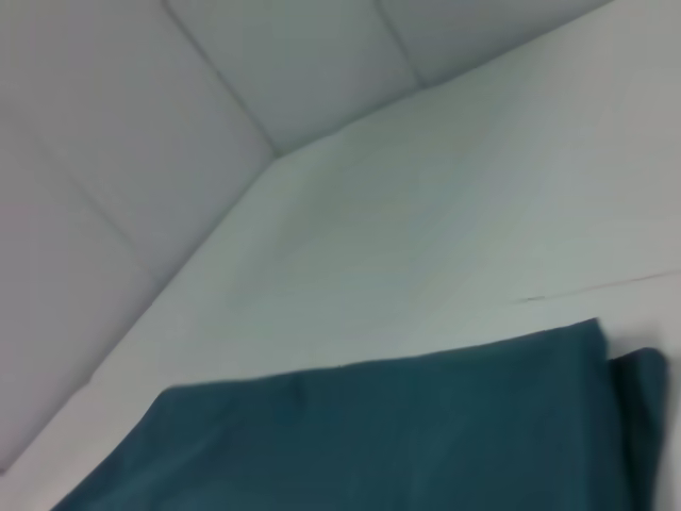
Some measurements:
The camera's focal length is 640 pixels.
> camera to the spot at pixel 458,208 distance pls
Approximately 654 millimeters.
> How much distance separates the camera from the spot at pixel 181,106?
Approximately 1163 millimeters.
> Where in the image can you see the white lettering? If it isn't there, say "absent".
absent
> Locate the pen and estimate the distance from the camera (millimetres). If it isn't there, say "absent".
absent
